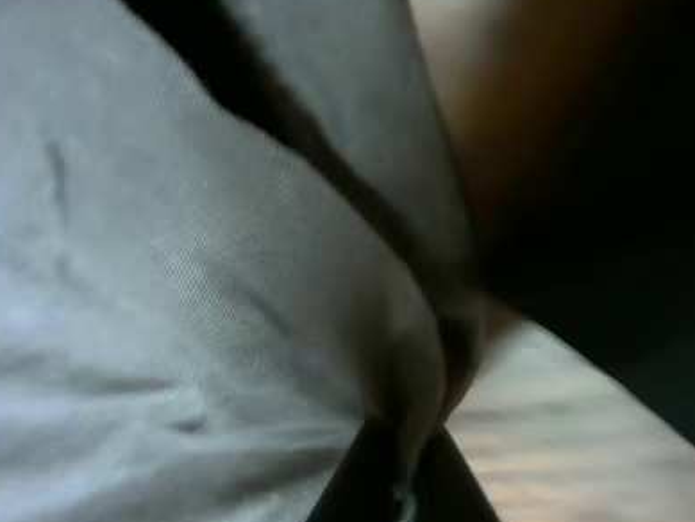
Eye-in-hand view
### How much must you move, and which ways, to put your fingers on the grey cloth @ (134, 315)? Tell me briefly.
4.5 centimeters to the left, 1.8 centimeters up and 1.2 centimeters forward.

